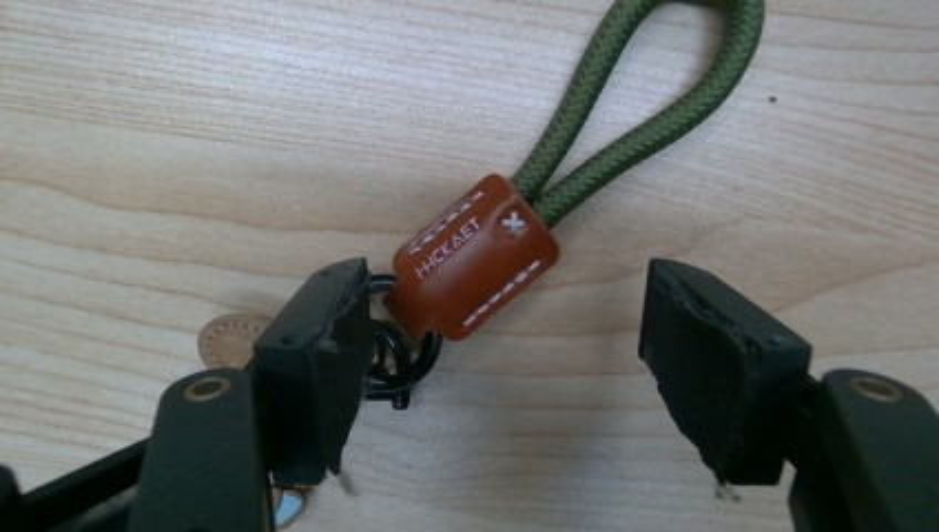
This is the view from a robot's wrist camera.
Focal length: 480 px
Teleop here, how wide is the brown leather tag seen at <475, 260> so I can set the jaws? 24 millimeters
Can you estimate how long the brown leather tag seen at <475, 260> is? It's 37 millimeters long.
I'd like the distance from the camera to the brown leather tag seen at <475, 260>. Around 104 millimeters.
